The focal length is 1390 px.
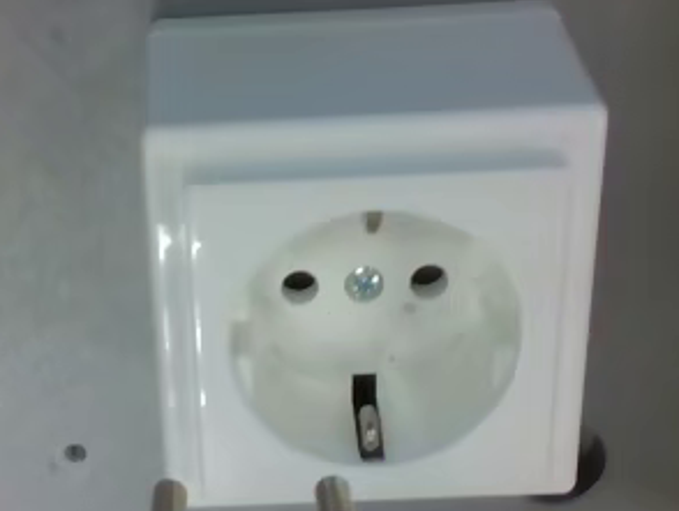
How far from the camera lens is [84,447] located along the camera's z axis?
259 millimetres

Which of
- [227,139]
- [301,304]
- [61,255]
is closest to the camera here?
[227,139]

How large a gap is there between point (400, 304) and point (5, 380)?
0.270ft

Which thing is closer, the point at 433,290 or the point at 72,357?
the point at 433,290

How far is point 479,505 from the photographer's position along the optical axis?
0.888ft

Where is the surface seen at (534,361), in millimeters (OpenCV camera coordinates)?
(27, 15, 196)

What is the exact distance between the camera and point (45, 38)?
22.3 cm

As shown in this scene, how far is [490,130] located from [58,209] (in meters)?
0.09

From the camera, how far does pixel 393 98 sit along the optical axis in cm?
18.9

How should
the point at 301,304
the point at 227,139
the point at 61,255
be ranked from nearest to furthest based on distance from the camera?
1. the point at 227,139
2. the point at 301,304
3. the point at 61,255

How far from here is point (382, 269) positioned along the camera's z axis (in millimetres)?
208

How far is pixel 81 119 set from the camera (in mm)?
230

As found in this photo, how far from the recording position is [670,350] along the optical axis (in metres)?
0.26

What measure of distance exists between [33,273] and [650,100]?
10.8 cm

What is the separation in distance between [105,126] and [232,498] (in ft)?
0.22

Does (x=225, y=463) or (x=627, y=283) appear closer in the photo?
(x=225, y=463)

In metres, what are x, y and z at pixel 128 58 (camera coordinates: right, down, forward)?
(-0.034, -0.032, 0.226)

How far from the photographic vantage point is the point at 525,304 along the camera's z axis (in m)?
0.19

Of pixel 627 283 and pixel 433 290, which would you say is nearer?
pixel 433 290

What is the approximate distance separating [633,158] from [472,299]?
0.164 ft

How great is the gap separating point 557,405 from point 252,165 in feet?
0.18

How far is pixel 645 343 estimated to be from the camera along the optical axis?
0.26 meters

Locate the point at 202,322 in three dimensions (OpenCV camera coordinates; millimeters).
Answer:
(-19, 9, 191)
